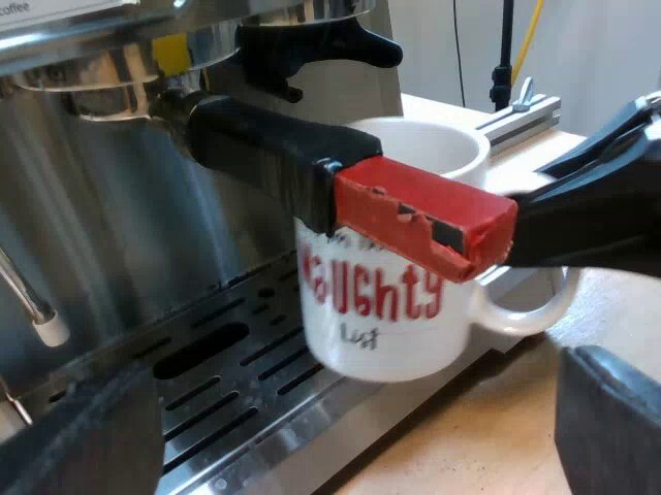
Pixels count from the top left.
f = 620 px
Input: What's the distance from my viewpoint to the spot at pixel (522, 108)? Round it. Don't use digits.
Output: sixty-nine centimetres
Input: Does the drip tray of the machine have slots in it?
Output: Yes, it does.
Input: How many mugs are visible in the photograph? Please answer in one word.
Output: One
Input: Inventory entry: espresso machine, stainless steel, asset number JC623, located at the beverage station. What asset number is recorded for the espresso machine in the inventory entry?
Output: The asset number recorded for the espresso machine is JC623.
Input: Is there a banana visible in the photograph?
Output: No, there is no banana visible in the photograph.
